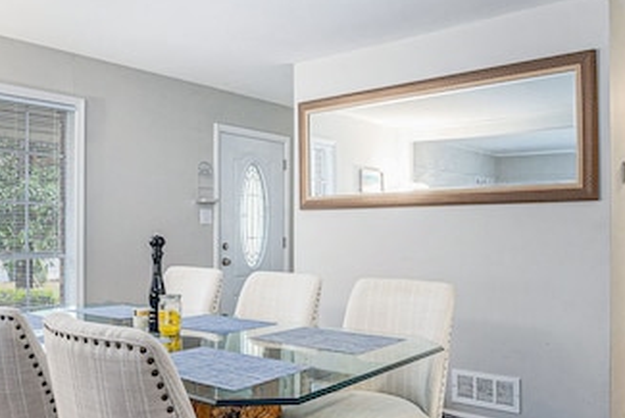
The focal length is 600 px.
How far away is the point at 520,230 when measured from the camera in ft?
11.3

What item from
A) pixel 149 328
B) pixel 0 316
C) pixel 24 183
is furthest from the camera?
pixel 24 183

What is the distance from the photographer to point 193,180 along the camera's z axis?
4.96 meters

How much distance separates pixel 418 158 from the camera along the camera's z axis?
382cm

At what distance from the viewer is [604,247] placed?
10.5 feet

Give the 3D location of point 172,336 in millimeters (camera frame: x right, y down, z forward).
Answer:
(-562, 503, 2333)

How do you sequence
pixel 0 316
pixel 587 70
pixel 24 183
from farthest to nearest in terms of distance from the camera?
pixel 24 183 → pixel 587 70 → pixel 0 316

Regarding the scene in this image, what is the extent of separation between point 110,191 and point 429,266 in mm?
2318

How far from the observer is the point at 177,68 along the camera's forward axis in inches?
179

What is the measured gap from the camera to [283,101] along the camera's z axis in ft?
19.0

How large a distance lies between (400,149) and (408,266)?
744 millimetres

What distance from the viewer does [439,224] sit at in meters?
3.73

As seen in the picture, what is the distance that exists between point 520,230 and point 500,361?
747 mm

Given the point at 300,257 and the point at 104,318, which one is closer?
the point at 104,318

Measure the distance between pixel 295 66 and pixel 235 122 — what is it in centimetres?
110

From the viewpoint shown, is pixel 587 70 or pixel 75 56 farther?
pixel 75 56

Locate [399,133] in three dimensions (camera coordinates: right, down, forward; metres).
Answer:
(0.54, -0.48, 3.90)

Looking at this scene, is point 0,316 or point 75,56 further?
point 75,56

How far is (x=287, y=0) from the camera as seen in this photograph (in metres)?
3.25

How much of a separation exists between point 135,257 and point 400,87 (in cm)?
228

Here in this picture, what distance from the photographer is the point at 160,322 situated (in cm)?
234

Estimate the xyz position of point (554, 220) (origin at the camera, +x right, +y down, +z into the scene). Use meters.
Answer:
(1.28, 0.06, 3.34)

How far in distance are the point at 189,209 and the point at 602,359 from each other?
3.13m
